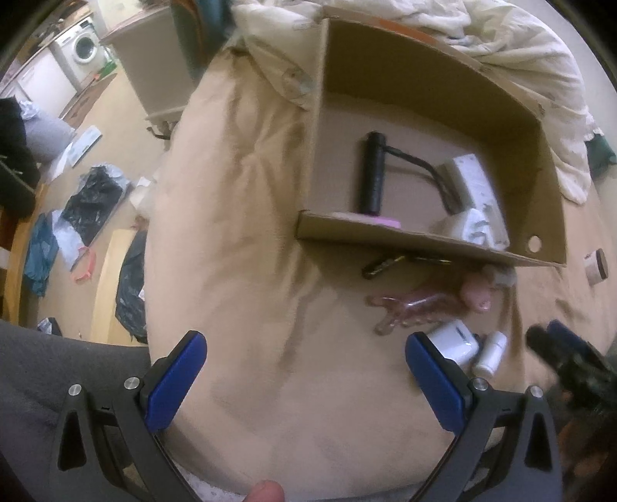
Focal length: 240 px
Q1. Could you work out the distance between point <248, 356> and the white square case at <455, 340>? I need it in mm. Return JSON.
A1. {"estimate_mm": 178}

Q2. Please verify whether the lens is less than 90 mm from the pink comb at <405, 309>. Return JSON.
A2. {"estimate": false}

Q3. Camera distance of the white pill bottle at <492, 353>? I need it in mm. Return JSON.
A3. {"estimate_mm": 168}

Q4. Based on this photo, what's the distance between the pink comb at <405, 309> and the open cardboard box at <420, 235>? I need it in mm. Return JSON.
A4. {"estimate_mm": 102}

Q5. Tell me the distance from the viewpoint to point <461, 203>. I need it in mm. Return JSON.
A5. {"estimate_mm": 226}

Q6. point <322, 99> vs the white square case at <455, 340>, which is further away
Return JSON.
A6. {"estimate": "point <322, 99>"}

